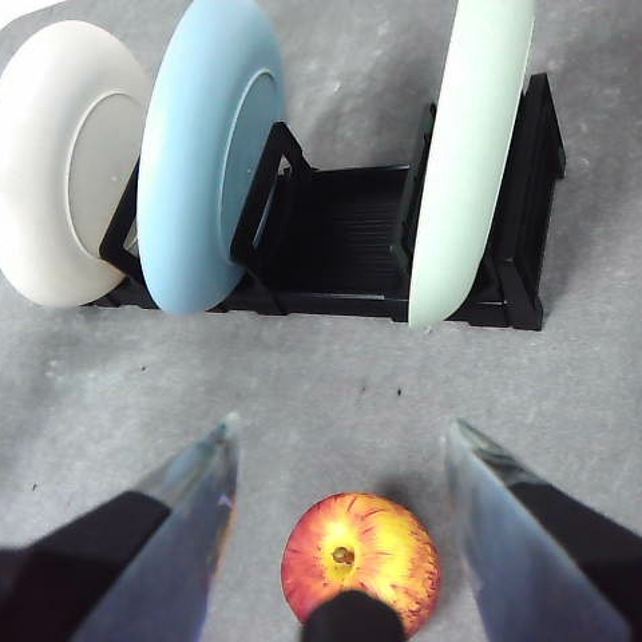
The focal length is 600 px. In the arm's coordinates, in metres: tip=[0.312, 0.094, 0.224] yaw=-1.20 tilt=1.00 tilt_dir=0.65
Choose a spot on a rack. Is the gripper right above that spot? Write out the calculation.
Rack: at (347, 228)
Going straight down, the gripper lands at: (509, 587)
Error right in the picture ≈ -0.078 m
Error up in the picture ≈ 0.243 m
Picture right, in the arm's axes = (cos(yaw), sin(yaw)) = (cos(-1.20), sin(-1.20)) = (0.362, -0.932)
Picture up, in the arm's axes = (-sin(yaw), cos(yaw)) = (0.932, 0.362)
Move = error right * picture right + error up * picture up = -0.078 * (0.362, -0.932) + 0.243 * (0.932, 0.362) = (0.198, 0.161) m
Goal = tip + move = (0.312, 0.094) + (0.198, 0.161) = (0.510, 0.255) m
Distance to move = sqrt(0.198^2 + 0.161^2) = 0.255 m
Lined up (within 0.02 m)? 0.255 >= 0.02, so no
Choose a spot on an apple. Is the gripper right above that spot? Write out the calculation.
Apple: at (360, 554)
Going straight down, the gripper lands at: (509, 587)
Error right in the picture ≈ -0.057 m
Error up in the picture ≈ 0.008 m
Picture right, in the arm's axes = (cos(yaw), sin(yaw)) = (cos(-1.20), sin(-1.20)) = (0.362, -0.932)
Picture up, in the arm's axes = (-sin(yaw), cos(yaw)) = (0.932, 0.362)
Move = error right * picture right + error up * picture up = -0.057 * (0.362, -0.932) + 0.008 * (0.932, 0.362) = (-0.013, 0.056) m
Goal = tip + move = (0.312, 0.094) + (-0.013, 0.056) = (0.299, 0.150) m
Distance to move = sqrt((-0.013)^2 + 0.056^2) = 0.057 m
Lined up (within 0.02 m)? 0.057 >= 0.02, so no
